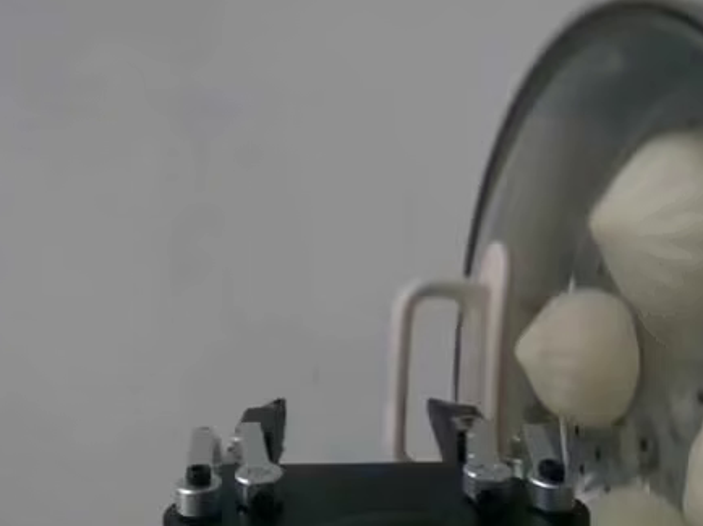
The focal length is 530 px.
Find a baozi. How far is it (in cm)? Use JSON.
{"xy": [575, 352], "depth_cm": 27.0}
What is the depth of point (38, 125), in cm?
52.4
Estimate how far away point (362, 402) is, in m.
0.545
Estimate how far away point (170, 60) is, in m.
0.512
